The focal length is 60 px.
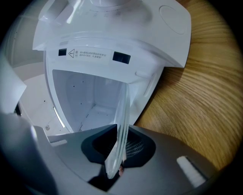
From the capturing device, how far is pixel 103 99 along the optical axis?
1.299 feet

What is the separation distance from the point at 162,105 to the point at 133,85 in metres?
0.060

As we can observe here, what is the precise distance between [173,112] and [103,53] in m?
0.123

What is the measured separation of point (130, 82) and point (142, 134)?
75mm

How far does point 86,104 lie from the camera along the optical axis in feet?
1.020

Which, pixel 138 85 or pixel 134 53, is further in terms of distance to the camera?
pixel 138 85

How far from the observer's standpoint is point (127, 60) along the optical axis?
6.9 cm

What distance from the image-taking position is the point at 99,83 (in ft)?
1.098

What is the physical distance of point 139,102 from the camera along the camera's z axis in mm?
101

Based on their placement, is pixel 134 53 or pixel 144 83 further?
pixel 144 83

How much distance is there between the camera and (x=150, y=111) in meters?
0.112

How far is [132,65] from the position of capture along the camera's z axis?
7.2cm

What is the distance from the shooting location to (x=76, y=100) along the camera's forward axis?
0.687 ft

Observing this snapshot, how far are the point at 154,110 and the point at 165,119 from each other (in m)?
0.029

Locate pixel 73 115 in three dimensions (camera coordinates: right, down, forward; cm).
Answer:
(-19.1, 8.0, 18.5)

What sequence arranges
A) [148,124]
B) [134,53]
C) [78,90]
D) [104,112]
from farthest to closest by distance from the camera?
[104,112], [78,90], [148,124], [134,53]

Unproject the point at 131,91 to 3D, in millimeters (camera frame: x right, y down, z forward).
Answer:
(20, -9, 110)

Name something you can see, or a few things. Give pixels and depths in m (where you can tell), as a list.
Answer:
- warning label [90,54]: 0.064 m
- turntable plate [123,110]
